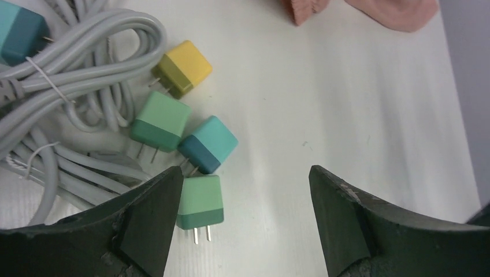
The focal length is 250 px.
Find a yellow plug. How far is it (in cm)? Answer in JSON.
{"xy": [182, 68], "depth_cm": 23.7}
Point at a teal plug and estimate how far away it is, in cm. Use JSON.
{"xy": [24, 31], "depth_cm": 18.0}
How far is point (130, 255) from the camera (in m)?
0.083
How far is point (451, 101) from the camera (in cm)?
56.9
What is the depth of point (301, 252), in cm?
30.3
